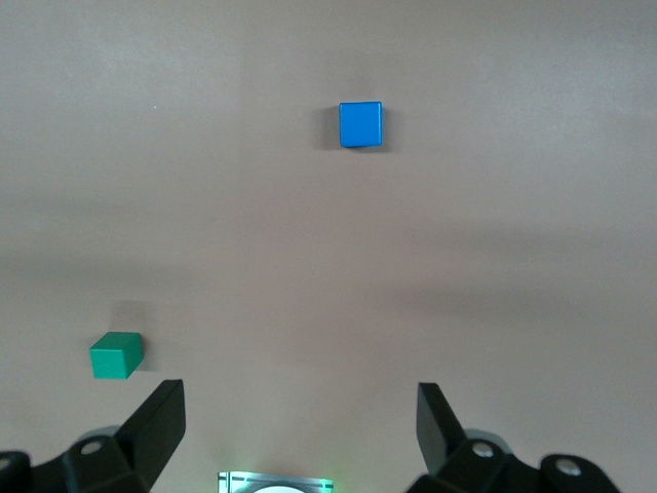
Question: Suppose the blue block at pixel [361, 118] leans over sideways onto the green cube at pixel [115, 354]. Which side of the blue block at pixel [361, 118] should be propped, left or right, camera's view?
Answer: left

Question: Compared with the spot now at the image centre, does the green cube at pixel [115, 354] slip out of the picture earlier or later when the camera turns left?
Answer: later

